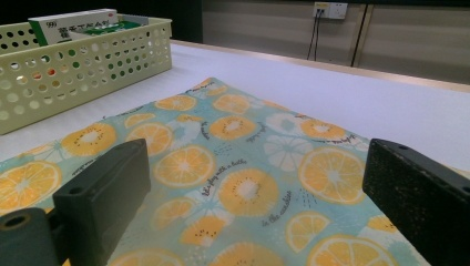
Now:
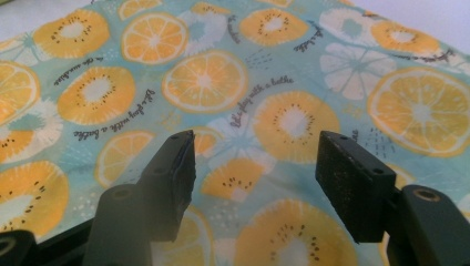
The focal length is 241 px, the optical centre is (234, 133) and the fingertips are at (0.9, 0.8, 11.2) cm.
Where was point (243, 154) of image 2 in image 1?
[210, 213]
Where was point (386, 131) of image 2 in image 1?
[310, 190]
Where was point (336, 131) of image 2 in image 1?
[276, 192]
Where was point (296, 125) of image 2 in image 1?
[249, 191]
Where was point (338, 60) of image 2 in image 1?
[275, 146]
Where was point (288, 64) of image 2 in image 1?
[243, 151]
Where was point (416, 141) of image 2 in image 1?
[331, 195]
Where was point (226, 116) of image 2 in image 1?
[199, 189]
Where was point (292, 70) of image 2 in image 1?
[245, 155]
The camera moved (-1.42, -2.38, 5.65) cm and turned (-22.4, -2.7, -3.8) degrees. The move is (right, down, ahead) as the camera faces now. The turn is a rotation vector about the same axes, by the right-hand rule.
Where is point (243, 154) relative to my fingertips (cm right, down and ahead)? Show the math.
Match in image 1: (210, 213)
Lens distortion: small
Without the rotation = (210, 213) rotated by (22.4, 2.7, 3.8) degrees = (221, 115)
Parallax in y = 115 - 154 = -39 px
Pixels from centre = 115 - 133 = -18 px
Depth = (focal length · move down - pixels from centre · move ahead) / parallax = (241 · (-2.38) - (-18) · 5.65) / (-39) = (-573.58 - (-101.7)) / (-39) = -471.88 / (-39) = 12.1 cm
Right of the camera = (x - centre x) · depth / focal length = (243 - 234) · 12.1 / 241 = 0.5 cm
Down from the camera = (y - centre y) · depth / focal length = (154 - 133) · 12.1 / 241 = 1.1 cm
From the fingertips = (right, down, depth) - fingertips = (0.5, 1.1, 12.1) - (0.9, 0.8, 11.2) = (-0.4, 0.3, 0.9) cm
Is that point where the fingertips would close? maybe
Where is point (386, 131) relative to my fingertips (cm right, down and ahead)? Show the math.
Match in image 1: (310, 190)
Lens distortion: small
Without the rotation = (310, 190) rotated by (22.4, 2.7, 3.8) degrees = (320, 100)
Parallax in x = 320 - 386 = -66 px
Pixels from centre = 320 - 234 = 86 px
Depth = (focal length · move right - pixels from centre · move ahead) / parallax = (241 · (-1.42) - 86 · 5.65) / (-66) = (-342.22 - 485.9) / (-66) = -828.12 / (-66) = 12.5 cm
Right of the camera = (x - centre x) · depth / focal length = (386 - 234) · 12.5 / 241 = 7.9 cm
Down from the camera = (y - centre y) · depth / focal length = (131 - 133) · 12.5 / 241 = -0.1 cm
From the fingertips = (right, down, depth) - fingertips = (7.9, -0.1, 12.5) - (0.9, 0.8, 11.2) = (7.0, -0.9, 1.3) cm
Is that point where the fingertips would close? no
